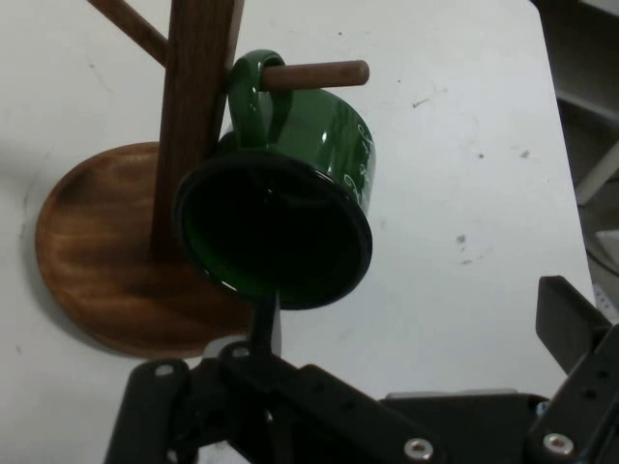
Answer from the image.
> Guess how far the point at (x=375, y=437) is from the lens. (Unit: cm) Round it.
10 cm
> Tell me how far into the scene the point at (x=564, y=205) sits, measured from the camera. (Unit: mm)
493 mm
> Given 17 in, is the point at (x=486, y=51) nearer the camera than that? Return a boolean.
false
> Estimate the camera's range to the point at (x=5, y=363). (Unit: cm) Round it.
28 cm
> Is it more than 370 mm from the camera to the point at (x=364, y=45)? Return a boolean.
true
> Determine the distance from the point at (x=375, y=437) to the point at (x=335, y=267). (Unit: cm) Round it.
18 cm
